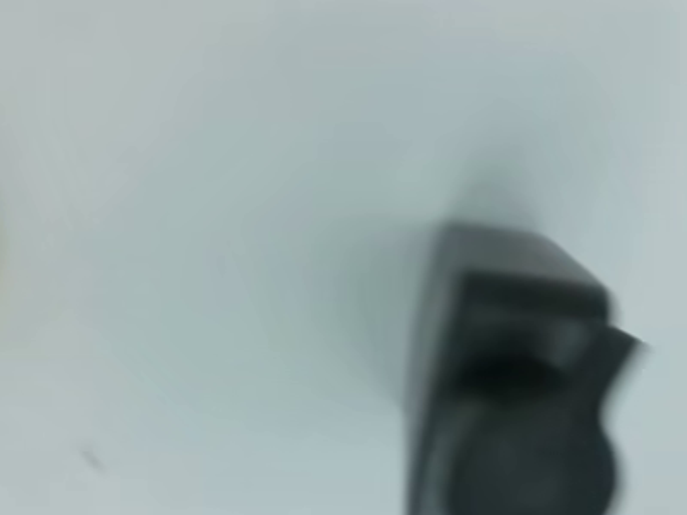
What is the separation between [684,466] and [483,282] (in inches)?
5.74

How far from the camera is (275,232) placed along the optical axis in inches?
12.39

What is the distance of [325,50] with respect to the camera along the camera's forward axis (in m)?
0.30

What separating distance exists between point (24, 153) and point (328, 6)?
0.10m

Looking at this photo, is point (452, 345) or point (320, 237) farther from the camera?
point (320, 237)

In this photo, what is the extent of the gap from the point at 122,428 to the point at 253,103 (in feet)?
0.36

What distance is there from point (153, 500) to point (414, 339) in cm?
10.2

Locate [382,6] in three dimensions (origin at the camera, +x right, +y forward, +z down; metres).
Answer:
(0.011, 0.300, -0.071)

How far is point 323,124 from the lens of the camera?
307mm

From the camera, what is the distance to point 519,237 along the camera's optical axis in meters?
0.30

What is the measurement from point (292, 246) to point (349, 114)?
4.3cm

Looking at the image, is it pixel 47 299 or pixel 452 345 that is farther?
pixel 47 299

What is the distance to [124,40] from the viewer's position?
0.31 m

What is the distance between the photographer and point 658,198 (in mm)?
310

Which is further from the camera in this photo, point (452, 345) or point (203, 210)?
point (203, 210)

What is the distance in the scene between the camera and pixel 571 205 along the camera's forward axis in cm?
31.1

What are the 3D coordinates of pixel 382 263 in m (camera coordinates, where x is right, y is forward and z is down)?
(0.012, 0.315, 0.002)

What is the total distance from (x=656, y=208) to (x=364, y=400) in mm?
104

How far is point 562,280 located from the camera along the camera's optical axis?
221mm

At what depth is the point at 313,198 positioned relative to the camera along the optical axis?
312 mm

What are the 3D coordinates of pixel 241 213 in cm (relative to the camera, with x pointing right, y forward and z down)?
(-3.1, 31.4, -1.3)
